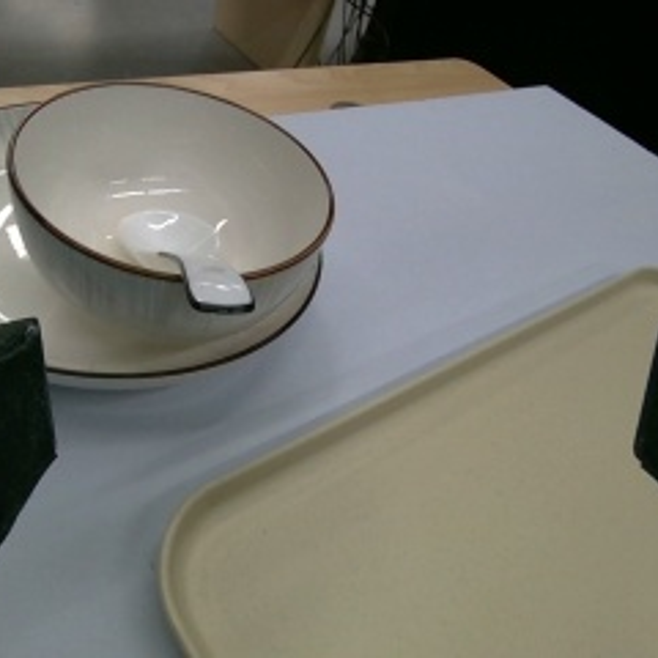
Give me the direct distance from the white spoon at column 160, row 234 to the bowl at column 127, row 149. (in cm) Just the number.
3.7
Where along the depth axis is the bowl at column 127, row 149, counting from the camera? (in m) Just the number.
0.246
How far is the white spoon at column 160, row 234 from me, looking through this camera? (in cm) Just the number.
24.9
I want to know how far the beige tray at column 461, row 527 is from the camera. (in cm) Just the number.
22.4
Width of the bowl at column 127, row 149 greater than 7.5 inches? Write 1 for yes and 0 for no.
0
